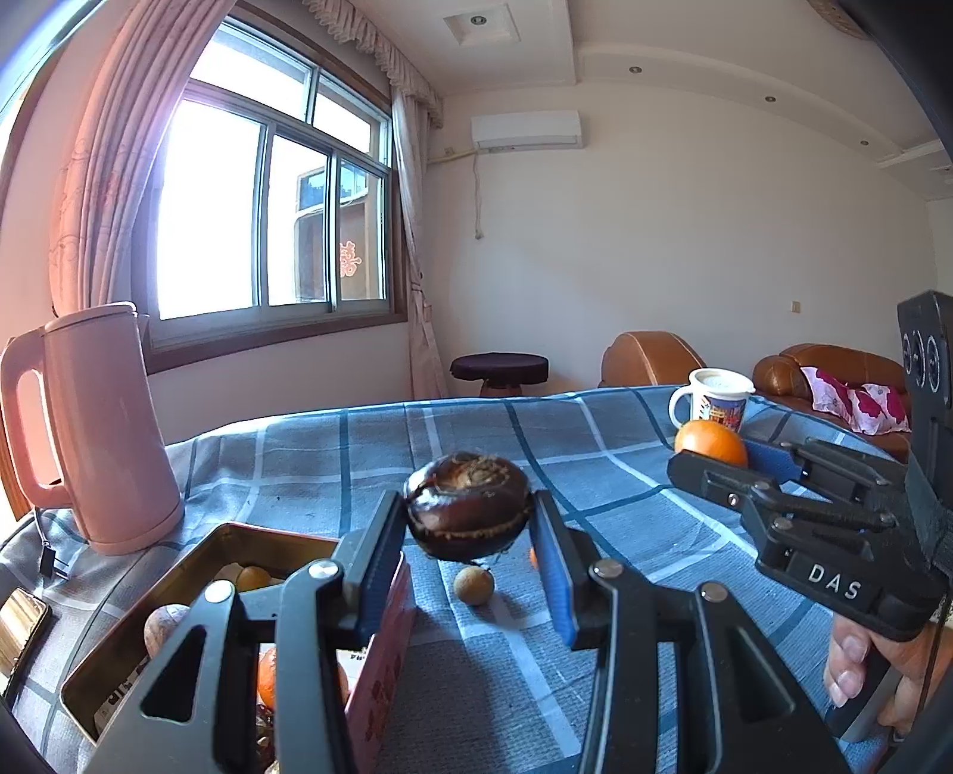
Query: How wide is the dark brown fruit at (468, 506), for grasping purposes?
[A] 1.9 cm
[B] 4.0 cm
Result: [B] 4.0 cm
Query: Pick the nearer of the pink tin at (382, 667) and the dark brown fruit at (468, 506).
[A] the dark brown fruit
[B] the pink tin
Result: [A] the dark brown fruit
